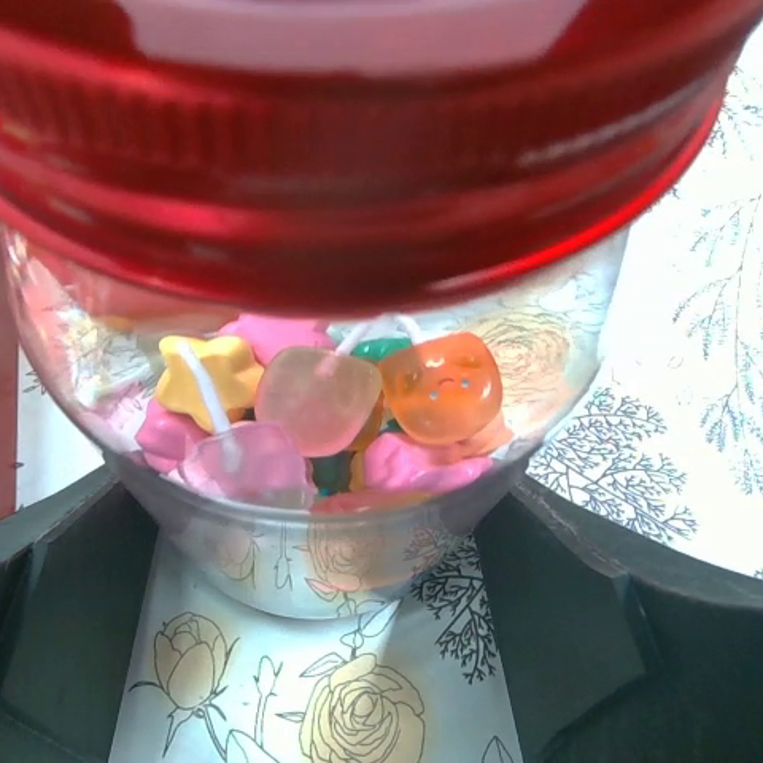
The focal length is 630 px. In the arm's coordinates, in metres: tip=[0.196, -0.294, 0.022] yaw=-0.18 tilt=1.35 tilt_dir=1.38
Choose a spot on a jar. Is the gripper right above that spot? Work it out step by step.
Jar: at (313, 237)
Going straight down, the gripper lands at: (314, 471)
Gap right in the picture ≈ -0.004 m
Gap up in the picture ≈ -0.021 m (as if seen from straight overhead; perspective puts the point's pixel above the landing spot)
Picture right, in the arm's axes = (cos(yaw), sin(yaw)) = (cos(-0.18), sin(-0.18)) = (0.984, -0.179)
Picture up, in the arm's axes = (-sin(yaw), cos(yaw)) = (0.179, 0.984)
Move = gap right · picture right + gap up · picture up = -0.004 · (0.984, -0.179) + (-0.021) · (0.179, 0.984) = (-0.008, -0.020) m
New position = tip + move = (0.196, -0.294) + (-0.008, -0.020) = (0.188, -0.314) m
Length of the move = √((-0.008)² + (-0.020)²) = 0.022 m
Lined up (within 0.02 m)? 0.022 ≥ 0.02, so no
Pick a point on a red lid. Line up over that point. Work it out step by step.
Red lid: at (313, 158)
Going straight down, the gripper lands at: (314, 471)
Gap right in the picture ≈ -0.005 m
Gap up in the picture ≈ -0.019 m (as if seen from straight overhead; perspective puts the point's pixel above the landing spot)
Picture right, in the arm's axes = (cos(yaw), sin(yaw)) = (cos(-0.18), sin(-0.18)) = (0.984, -0.179)
Picture up, in the arm's axes = (-sin(yaw), cos(yaw)) = (0.179, 0.984)
Move = gap right · picture right + gap up · picture up = -0.005 · (0.984, -0.179) + (-0.019) · (0.179, 0.984) = (-0.008, -0.018) m
New position = tip + move = (0.196, -0.294) + (-0.008, -0.018) = (0.188, -0.312) m
Length of the move = √((-0.008)² + (-0.018)²) = 0.01970 m
Lined up before the move (within 0.02 m)? 0.01970 < 0.02, so yes
